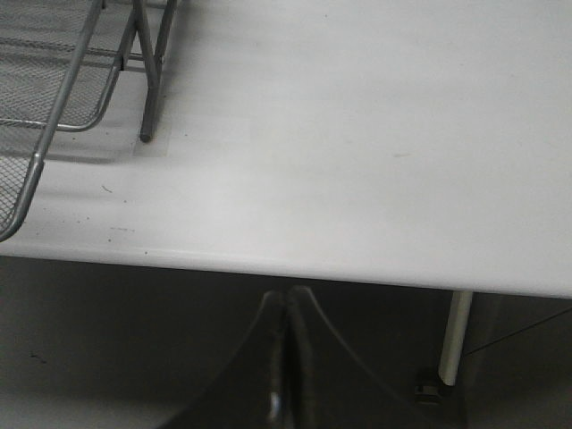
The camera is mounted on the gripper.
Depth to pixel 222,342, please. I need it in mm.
~988 millimetres
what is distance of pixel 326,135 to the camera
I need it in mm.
~427 millimetres
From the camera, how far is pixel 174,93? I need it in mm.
~437 millimetres
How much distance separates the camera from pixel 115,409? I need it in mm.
~937 millimetres
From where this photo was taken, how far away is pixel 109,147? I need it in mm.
~401 millimetres
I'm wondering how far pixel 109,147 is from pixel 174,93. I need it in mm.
~85 millimetres
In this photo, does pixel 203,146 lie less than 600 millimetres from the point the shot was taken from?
yep
